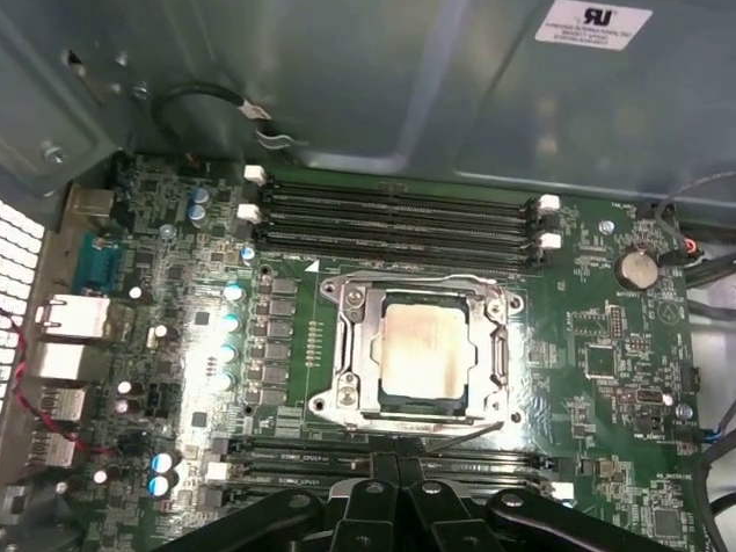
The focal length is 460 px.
[request] what depth is the point at (437, 77) at
(in cm) Reply in plain English.
[reply] Depth: 17.4 centimetres.
[request] What's the depth of the point at (36, 284) in this frame, in cm? Reply in plain English.
[reply] 18.4 centimetres or so.
[request] What is the distance between the point at (36, 284) and the point at (144, 398), measured point to point, in cm? Reply in plain English.
[reply] Just about 6.5 centimetres.
[request] Which is farther out, the point at (144, 398) or the point at (525, 93)? Reply in plain English.
[reply] The point at (144, 398) is further.
[request] What's the distance from my viewpoint to the point at (189, 106), in cm? Reply in plain English.
[reply] It's about 19.7 centimetres away.
